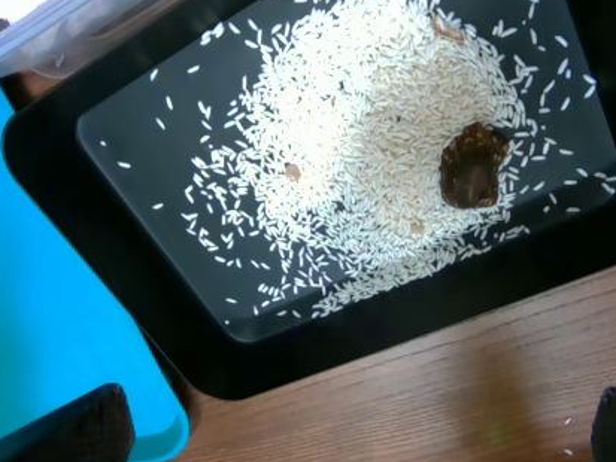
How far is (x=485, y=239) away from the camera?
25.5 centimetres

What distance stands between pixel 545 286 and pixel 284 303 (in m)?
0.150

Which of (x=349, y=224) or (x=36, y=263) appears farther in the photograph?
(x=36, y=263)

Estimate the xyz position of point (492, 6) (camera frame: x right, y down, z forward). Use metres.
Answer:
(0.082, -0.099, 0.206)

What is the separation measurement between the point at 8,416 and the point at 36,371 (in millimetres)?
62

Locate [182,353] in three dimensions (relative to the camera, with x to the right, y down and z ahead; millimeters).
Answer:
(-71, 71, 289)

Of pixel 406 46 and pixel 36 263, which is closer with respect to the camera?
pixel 406 46

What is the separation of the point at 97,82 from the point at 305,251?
0.133m

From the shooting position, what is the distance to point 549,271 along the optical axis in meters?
0.233

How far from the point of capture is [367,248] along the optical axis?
27.0 cm

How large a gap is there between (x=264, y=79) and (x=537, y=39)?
128mm

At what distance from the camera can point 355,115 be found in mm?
238

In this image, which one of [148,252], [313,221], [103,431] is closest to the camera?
[103,431]

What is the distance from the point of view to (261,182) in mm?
265

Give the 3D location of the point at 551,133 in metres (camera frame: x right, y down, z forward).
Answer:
(0.118, -0.048, 0.224)

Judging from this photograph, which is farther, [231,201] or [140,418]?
[140,418]

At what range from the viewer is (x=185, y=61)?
0.802 feet

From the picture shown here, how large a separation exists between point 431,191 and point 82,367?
272mm

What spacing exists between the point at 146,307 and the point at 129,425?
0.188 m

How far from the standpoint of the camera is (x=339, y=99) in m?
0.236

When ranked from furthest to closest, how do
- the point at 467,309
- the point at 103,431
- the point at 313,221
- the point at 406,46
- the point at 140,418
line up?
1. the point at 140,418
2. the point at 313,221
3. the point at 467,309
4. the point at 406,46
5. the point at 103,431

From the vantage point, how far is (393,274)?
0.276 metres

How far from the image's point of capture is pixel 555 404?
29.7cm
